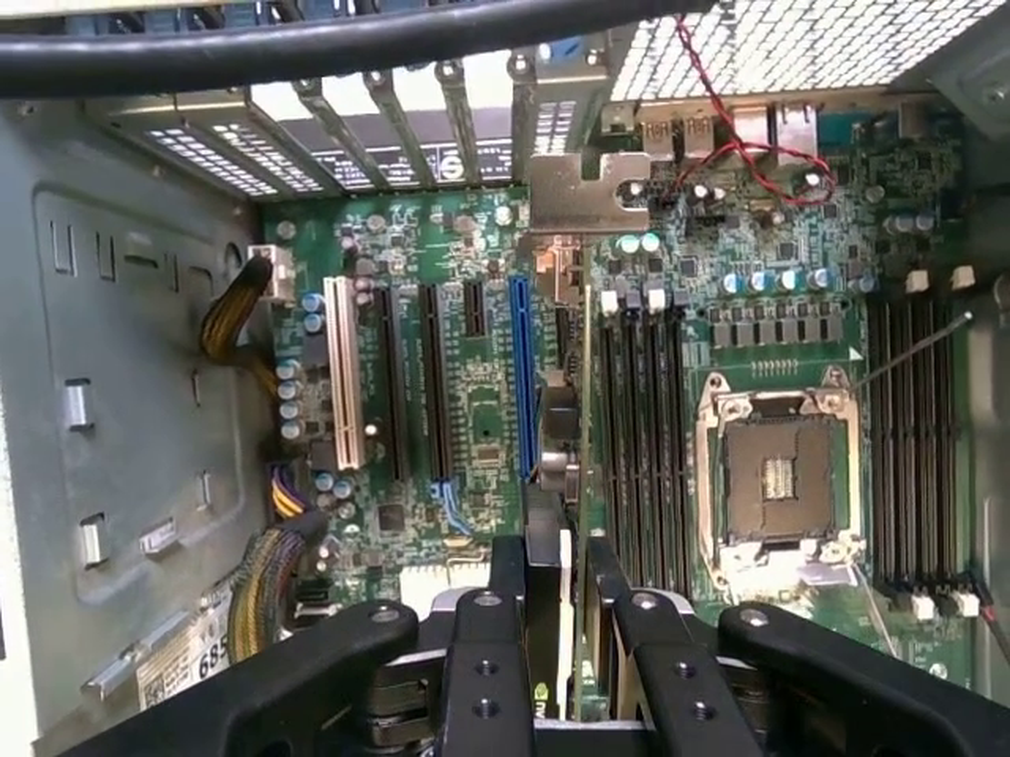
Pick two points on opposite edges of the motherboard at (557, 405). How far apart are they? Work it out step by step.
True span: about 31.6 cm
Endpoints: (278, 411), (963, 398)
Span in pixels = sqrt((963 - 278)^2 + (411 - 398)^2) = 685 px
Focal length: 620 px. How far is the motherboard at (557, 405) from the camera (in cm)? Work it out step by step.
Depth = focal length * true span / span in pixels = 620 * 31.6 / 685 = 28.6 cm
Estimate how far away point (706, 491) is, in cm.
28.8
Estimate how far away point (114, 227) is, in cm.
18.8
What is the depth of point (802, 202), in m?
0.278
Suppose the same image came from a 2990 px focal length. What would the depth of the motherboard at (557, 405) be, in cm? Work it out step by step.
Depth = focal length * true span / span in pixels = 2990 * 31.6 / 685 = 137.9 cm
